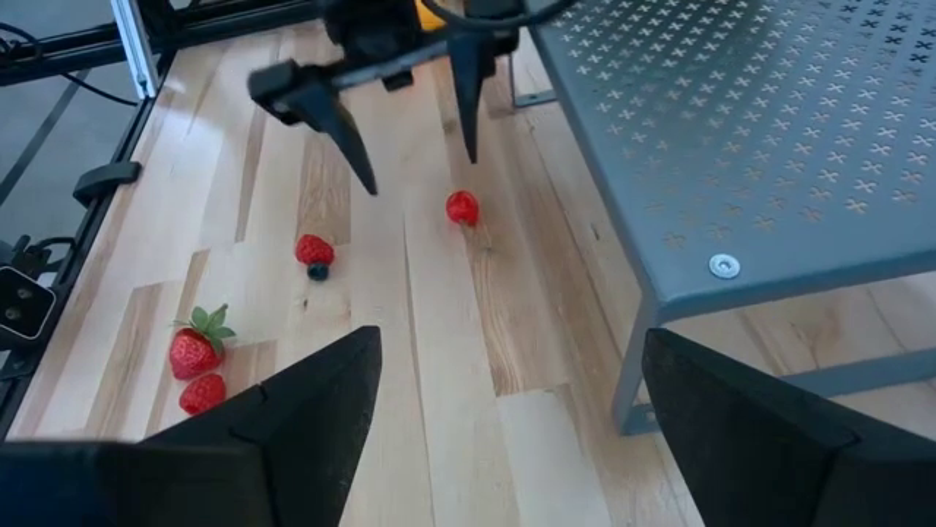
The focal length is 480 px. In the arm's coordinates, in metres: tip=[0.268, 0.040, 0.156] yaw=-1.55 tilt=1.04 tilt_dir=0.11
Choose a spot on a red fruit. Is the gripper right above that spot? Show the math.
Red fruit: at (313, 249)
Where the gripper would land: (539, 508)
Offset right in the image: about -0.147 m
Offset up in the image: about 0.171 m
Image right, in the arm's axes = (cos(yaw), sin(yaw)) = (cos(-1.55), sin(-1.55)) = (0.021, -1.000)
Image up, in the arm's axes = (-sin(yaw), cos(yaw)) = (1.000, 0.021)
Move = offset right * image right + offset up * image up = -0.147 * (0.021, -1.000) + 0.171 * (1.000, 0.021) = (0.168, 0.151) m
New position = tip + move = (0.268, 0.040) + (0.168, 0.151) = (0.436, 0.191) m
Length of the move = sqrt(0.168^2 + 0.151^2) = 0.226 m
Lined up (within 0.02 m)? 0.226 >= 0.02, so no
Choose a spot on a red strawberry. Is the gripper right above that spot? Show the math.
Red strawberry: at (202, 395)
Where the gripper would land: (539, 508)
Offset right in the image: about -0.195 m
Offset up in the image: about 0.062 m
Image right, in the arm's axes = (cos(yaw), sin(yaw)) = (cos(-1.55), sin(-1.55)) = (0.021, -1.000)
Image up, in the arm's axes = (-sin(yaw), cos(yaw)) = (1.000, 0.021)
Move = offset right * image right + offset up * image up = -0.195 * (0.021, -1.000) + 0.062 * (1.000, 0.021) = (0.058, 0.196) m
New position = tip + move = (0.268, 0.040) + (0.058, 0.196) = (0.326, 0.236) m
Length of the move = sqrt(0.058^2 + 0.196^2) = 0.204 m
Lined up (within 0.02 m)? 0.204 >= 0.02, so no
